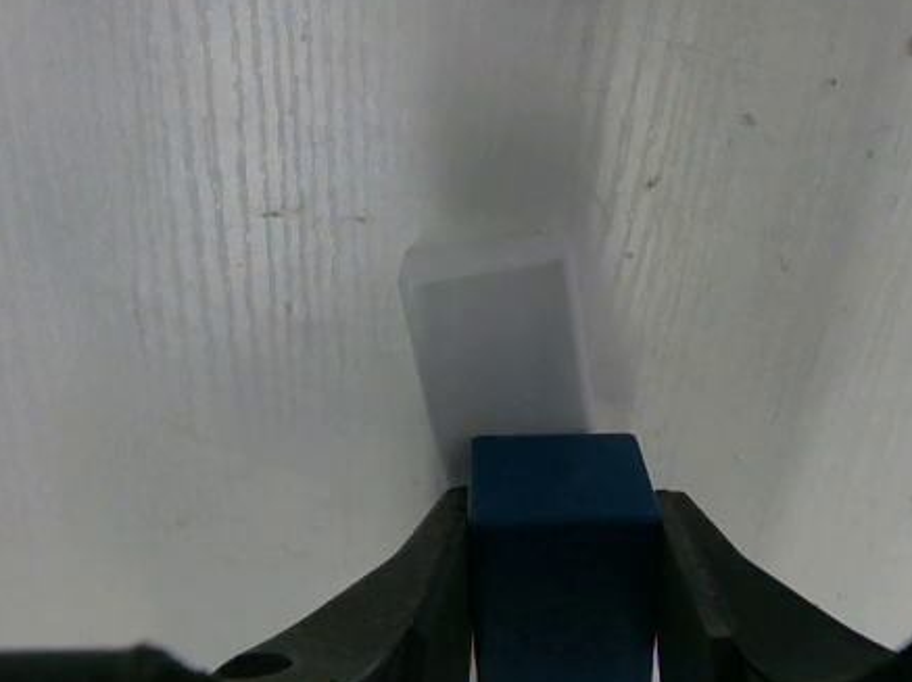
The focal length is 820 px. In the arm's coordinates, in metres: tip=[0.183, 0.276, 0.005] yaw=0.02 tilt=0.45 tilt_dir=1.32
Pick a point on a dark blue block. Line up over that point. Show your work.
Dark blue block: at (566, 516)
Going straight down, the gripper lands at: (572, 487)
Gap right in the image ≈ -0.004 m
Gap up in the image ≈ 0.008 m (measured in the arm's xy plane; from this camera angle, the point appears below the landing spot)
Image right, in the arm's axes = (cos(yaw), sin(yaw)) = (cos(0.02), sin(0.02)) = (1.000, 0.020)
Image up, in the arm's axes = (-sin(yaw), cos(yaw)) = (-0.020, 1.000)
Move = gap right × image right + gap up × image up = -0.004 × (1.000, 0.020) + 0.008 × (-0.020, 1.000) = (-0.004, 0.008) m
Target = tip + move = (0.183, 0.276) + (-0.004, 0.008) = (0.179, 0.284) m
Length of the move = √((-0.004)² + 0.008²) = 0.009 m
Lined up before the move (within 0.02 m)? 0.009 < 0.02, so yes
